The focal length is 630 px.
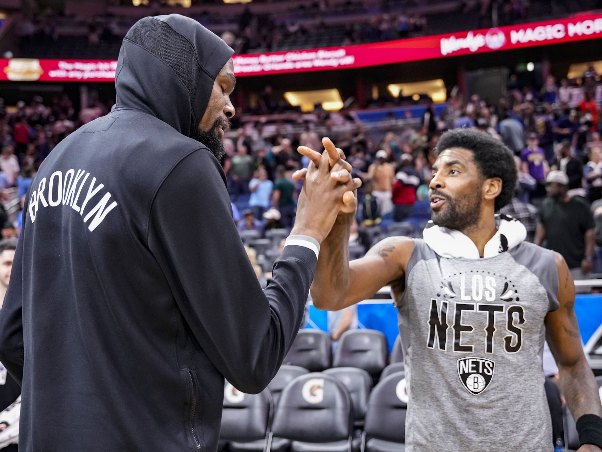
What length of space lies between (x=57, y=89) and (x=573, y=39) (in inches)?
727

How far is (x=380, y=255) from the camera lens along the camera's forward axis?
98.4 inches

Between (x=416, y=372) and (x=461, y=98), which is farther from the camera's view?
(x=461, y=98)

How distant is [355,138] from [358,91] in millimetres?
9721

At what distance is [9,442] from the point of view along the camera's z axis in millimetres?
3559

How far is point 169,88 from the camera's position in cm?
141

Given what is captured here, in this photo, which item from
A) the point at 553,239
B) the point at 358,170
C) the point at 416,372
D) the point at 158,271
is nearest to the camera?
the point at 158,271

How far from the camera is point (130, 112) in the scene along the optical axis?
1419 mm

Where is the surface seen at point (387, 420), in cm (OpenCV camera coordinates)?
(56, 126, 408)

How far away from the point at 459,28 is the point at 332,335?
18968 millimetres

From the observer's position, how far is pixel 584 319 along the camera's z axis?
16.8ft

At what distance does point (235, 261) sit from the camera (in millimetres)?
1288

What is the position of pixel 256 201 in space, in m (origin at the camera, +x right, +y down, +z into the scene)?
(-0.79, -0.43, 10.99)

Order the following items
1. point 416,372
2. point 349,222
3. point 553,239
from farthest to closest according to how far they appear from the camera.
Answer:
point 553,239 > point 416,372 > point 349,222

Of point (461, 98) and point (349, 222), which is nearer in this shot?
point (349, 222)

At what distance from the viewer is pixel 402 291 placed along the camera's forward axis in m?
2.59

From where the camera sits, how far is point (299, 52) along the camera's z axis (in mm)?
22079

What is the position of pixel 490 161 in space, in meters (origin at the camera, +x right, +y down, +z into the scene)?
(0.82, -0.28, 2.72)

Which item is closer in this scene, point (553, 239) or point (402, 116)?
point (553, 239)

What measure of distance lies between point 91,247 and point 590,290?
5.33 metres

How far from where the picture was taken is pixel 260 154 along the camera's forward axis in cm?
1313

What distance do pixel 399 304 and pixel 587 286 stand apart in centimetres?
367

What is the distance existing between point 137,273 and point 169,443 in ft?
1.15
